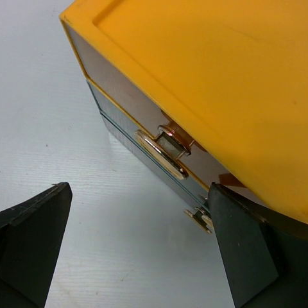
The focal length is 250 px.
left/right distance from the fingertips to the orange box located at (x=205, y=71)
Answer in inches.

right 1.2

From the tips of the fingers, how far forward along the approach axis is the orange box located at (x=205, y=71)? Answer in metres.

0.025

